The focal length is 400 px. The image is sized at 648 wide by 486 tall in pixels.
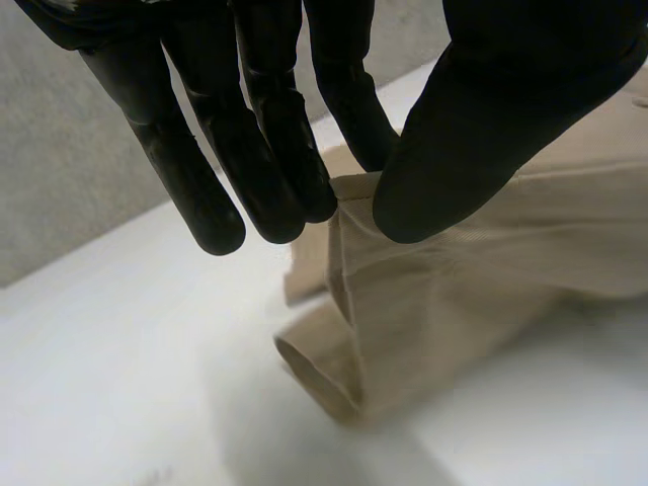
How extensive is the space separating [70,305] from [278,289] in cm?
33.0

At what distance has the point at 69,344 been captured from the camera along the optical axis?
45.4cm

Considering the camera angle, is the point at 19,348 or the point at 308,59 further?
the point at 308,59

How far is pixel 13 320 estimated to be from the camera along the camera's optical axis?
21.83 inches

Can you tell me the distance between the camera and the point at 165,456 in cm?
29.1

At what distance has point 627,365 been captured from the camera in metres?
0.236

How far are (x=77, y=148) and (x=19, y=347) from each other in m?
0.331

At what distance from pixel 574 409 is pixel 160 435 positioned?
28.9 centimetres

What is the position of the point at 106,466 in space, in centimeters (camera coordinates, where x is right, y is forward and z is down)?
(-16.5, 29.7, 16.6)

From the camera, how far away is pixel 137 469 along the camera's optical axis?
28.8 centimetres

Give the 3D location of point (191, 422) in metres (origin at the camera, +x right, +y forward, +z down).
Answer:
(-0.105, 0.310, 0.139)

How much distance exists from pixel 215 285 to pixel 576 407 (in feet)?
1.169

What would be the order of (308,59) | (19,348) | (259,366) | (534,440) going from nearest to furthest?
(534,440)
(259,366)
(19,348)
(308,59)

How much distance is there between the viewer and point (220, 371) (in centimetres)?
34.1

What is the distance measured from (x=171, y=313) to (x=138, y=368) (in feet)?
0.240

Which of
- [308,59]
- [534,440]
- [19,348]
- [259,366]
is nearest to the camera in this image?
[534,440]

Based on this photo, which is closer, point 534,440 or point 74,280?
point 534,440

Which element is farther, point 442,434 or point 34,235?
point 34,235

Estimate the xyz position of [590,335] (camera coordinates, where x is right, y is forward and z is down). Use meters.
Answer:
(0.173, 0.256, 0.058)

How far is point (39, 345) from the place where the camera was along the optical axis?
47.7 cm

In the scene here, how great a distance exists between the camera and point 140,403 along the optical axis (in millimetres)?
342

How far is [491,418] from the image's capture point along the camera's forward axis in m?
0.233

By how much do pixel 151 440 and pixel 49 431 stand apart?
0.379ft
